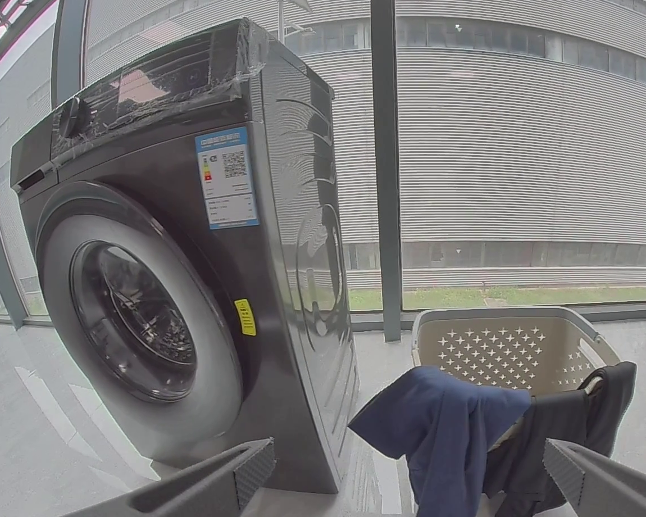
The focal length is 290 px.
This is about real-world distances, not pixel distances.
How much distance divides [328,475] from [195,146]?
1.961 feet

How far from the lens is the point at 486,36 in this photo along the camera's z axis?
2.591 feet

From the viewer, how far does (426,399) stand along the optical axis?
0.36 meters

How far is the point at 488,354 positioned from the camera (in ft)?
1.88

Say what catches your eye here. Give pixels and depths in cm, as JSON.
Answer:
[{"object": "black garment", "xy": [560, 431], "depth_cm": 30.1}, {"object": "laundry basket", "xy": [514, 348], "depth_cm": 55.3}, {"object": "blue garment", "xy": [442, 438], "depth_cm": 33.3}]

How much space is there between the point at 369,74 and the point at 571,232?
3.233ft

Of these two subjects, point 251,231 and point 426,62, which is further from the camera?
point 426,62

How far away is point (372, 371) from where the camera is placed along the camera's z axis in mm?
930

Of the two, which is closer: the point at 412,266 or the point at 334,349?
the point at 334,349

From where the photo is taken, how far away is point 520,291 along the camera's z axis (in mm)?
1043

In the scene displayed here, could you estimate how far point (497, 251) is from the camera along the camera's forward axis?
3.349ft

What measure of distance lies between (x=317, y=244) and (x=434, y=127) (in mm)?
723

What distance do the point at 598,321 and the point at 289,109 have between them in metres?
1.42

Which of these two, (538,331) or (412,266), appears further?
(412,266)

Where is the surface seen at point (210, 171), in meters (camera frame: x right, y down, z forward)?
(-0.131, -0.100, 0.336)

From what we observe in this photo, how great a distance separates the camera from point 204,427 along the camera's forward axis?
467mm

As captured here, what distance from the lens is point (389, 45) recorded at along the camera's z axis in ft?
2.52

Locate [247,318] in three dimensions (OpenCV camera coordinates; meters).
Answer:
(-0.102, 0.077, 0.393)
